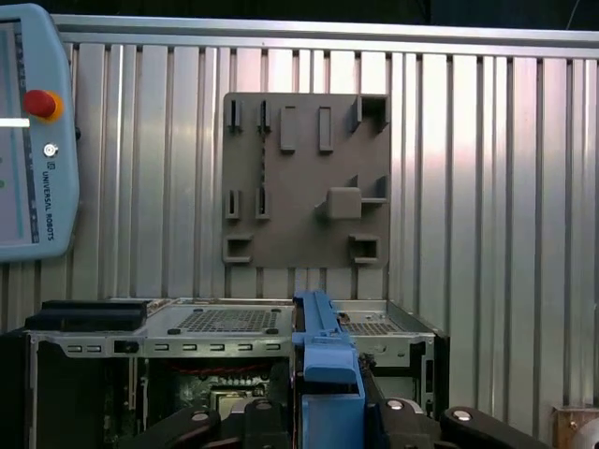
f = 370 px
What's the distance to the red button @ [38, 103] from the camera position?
40.0cm.
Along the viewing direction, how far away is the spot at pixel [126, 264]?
45.9cm.
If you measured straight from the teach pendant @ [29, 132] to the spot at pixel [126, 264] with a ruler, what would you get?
18.6cm.
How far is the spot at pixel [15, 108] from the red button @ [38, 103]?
4.9cm.
